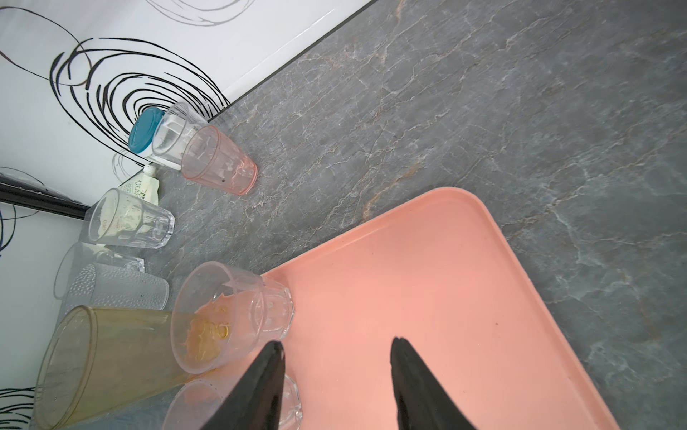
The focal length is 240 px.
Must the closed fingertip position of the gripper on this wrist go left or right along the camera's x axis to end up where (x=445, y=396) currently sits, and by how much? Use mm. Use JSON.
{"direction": "right", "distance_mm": 31}

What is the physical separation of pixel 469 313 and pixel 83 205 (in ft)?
3.235

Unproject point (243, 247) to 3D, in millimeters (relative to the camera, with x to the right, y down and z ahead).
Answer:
(-130, 45, 339)

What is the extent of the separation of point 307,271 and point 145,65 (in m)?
0.461

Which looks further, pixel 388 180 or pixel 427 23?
pixel 427 23

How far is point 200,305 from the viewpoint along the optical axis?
0.790 ft

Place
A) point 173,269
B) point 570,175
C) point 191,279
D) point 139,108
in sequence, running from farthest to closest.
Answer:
1. point 139,108
2. point 173,269
3. point 191,279
4. point 570,175

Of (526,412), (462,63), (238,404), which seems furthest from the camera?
(462,63)

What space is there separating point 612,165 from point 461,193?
10.5 centimetres

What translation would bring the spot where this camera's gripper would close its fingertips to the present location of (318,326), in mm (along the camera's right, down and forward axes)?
(-17, 60, 157)

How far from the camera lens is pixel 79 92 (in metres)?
0.452

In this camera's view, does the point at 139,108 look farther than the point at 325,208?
Yes

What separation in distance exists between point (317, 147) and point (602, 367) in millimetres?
316

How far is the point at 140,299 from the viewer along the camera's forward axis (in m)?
0.350

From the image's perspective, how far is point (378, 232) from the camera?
0.816 ft

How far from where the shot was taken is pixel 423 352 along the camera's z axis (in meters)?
0.201

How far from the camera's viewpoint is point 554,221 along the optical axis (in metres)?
0.188

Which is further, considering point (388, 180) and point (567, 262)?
point (388, 180)

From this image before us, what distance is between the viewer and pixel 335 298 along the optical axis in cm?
25.1

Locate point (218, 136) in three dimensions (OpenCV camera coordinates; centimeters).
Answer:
(-14.9, -9.1, 30.5)

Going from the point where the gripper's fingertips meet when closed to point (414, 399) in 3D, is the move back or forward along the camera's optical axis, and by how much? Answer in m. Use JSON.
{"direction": "back", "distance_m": 0.026}

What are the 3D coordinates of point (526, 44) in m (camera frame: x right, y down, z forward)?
(0.188, -0.155, 0.237)

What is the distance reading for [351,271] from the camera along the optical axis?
0.825 ft

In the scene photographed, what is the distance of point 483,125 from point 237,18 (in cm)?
40.2

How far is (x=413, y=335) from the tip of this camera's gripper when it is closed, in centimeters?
14.1

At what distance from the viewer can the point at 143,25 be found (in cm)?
37.9

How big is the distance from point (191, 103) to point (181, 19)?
152 mm
